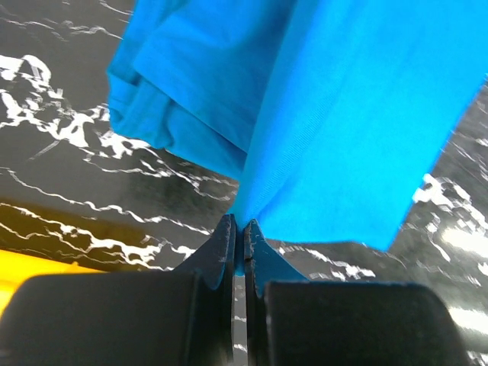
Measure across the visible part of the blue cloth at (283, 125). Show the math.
Actual size: about 24.6 cm
Edge pixels: (112, 125), (455, 125)
Apparent size = 455 - 112 = 343 px
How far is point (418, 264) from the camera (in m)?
0.274
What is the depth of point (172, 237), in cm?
26.8
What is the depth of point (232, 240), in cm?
11.1
